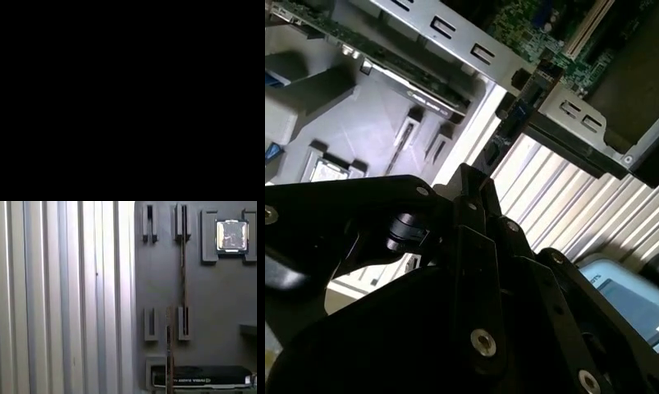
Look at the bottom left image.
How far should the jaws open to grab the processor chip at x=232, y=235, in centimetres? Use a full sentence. To fit around the processor chip at x=232, y=235, the fingers should spread 3.5 centimetres.
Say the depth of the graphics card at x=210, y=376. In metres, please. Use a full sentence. The range from the camera to the graphics card at x=210, y=376 is 0.289 metres.
